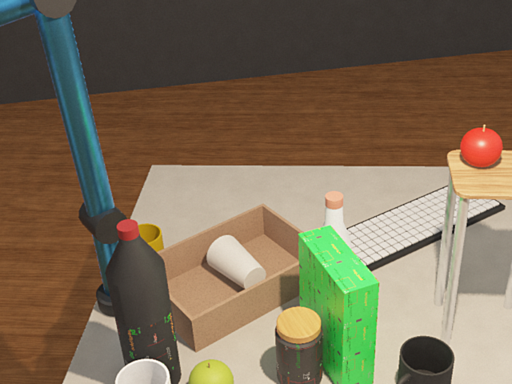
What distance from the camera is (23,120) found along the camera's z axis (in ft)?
10.993

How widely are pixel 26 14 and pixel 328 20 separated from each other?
2.684 metres

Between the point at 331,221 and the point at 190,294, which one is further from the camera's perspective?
the point at 190,294

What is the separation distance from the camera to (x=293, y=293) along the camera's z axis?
1.316 meters

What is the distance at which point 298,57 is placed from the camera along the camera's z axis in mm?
3608

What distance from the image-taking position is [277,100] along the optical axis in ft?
11.141

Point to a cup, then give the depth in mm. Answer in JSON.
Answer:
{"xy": [234, 262], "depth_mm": 1321}

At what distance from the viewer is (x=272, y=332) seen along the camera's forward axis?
1.253 meters

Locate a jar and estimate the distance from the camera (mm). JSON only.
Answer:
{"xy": [298, 346], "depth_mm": 1077}

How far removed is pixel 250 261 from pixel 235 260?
0.027 m

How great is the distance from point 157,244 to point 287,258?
0.262 m

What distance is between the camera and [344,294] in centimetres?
101.3

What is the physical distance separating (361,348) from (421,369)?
0.454 feet

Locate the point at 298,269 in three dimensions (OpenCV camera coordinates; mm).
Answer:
(77, 141, 1294)

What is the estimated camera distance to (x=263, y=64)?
360.2cm

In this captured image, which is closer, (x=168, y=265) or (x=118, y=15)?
(x=168, y=265)

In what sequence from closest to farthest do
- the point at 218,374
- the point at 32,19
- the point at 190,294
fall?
the point at 218,374 → the point at 190,294 → the point at 32,19

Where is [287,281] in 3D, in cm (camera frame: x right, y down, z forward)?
(5.7, 16.2, 129.0)

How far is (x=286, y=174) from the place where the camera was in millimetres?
1693
